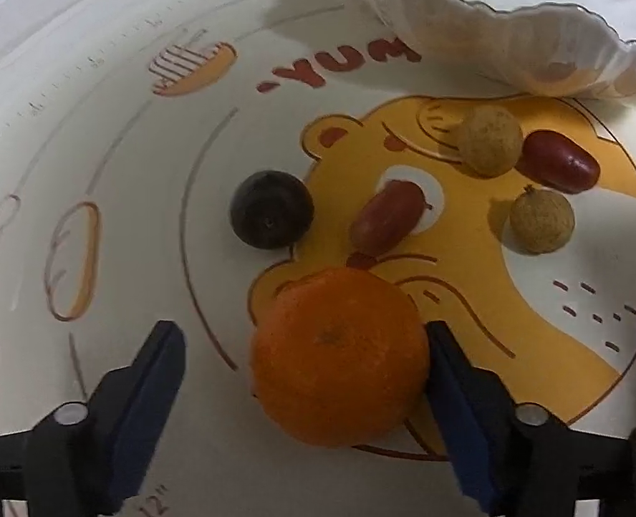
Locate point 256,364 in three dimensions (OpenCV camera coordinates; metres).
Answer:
(-0.015, 0.026, 0.104)

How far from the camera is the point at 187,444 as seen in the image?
12.1 centimetres

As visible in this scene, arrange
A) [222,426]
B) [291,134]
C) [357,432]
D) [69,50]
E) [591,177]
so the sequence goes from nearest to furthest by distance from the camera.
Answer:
[357,432]
[222,426]
[591,177]
[291,134]
[69,50]

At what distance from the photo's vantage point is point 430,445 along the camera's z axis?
0.381ft

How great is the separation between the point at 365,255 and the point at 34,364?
128 millimetres

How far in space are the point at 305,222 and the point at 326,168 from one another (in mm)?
37

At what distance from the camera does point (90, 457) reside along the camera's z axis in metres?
0.067

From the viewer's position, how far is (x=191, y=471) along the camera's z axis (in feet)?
0.383

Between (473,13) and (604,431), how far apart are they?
0.468 feet

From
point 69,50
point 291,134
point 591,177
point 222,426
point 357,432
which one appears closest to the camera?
point 357,432

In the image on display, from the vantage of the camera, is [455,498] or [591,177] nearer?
[455,498]

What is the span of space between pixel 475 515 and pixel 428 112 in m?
0.159

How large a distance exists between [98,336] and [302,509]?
0.090 metres

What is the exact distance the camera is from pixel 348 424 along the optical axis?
0.096 m

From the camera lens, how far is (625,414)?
0.111 metres

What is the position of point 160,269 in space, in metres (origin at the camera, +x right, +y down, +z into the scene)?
(-0.057, 0.005, 0.153)

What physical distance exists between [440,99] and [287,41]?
94 mm

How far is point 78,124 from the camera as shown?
203 mm

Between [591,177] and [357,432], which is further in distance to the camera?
[591,177]

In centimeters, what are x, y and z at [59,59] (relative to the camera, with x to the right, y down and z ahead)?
(-18.2, -13.6, 24.6)

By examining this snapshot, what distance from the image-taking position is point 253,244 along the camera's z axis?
145 mm

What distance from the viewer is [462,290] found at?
14.0 cm

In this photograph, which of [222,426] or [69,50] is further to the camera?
[69,50]
